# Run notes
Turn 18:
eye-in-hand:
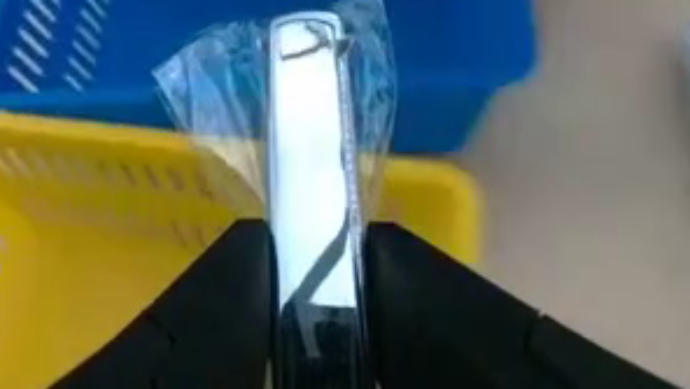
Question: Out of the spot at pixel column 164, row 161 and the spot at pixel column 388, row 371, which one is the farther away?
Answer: the spot at pixel column 164, row 161

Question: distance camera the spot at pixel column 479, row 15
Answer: 0.227 m

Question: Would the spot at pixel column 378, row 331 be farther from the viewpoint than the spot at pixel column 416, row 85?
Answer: no

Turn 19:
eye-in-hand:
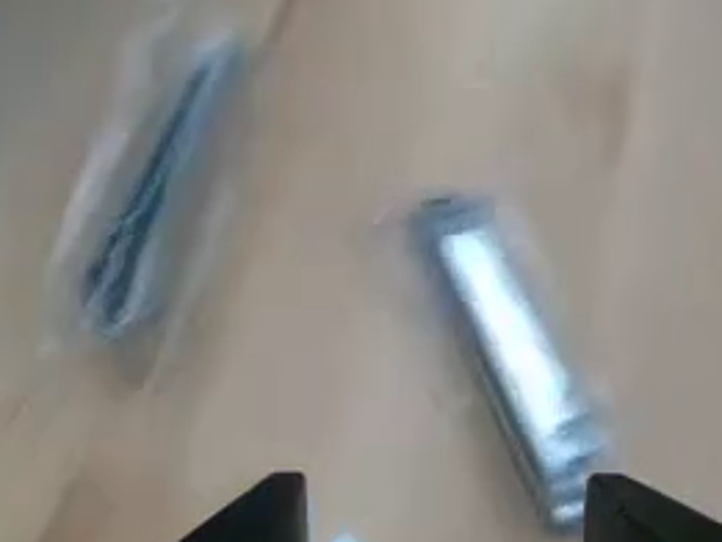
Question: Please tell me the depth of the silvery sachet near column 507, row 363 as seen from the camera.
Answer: 0.183 m

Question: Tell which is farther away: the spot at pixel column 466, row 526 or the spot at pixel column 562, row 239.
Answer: the spot at pixel column 562, row 239

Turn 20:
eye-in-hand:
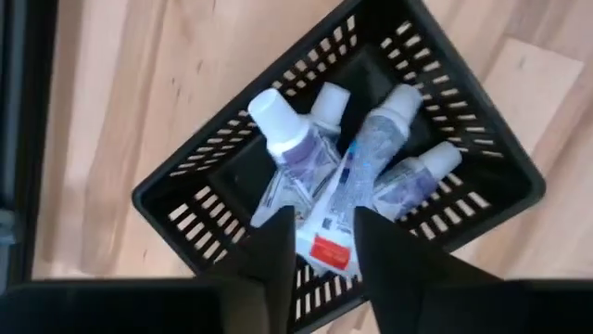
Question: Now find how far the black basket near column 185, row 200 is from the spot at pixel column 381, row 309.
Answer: 0.121 m

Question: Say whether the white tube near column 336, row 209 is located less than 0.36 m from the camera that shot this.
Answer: yes

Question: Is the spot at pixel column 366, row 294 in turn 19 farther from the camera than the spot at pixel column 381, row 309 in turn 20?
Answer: yes

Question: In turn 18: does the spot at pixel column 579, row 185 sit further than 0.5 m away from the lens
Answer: no

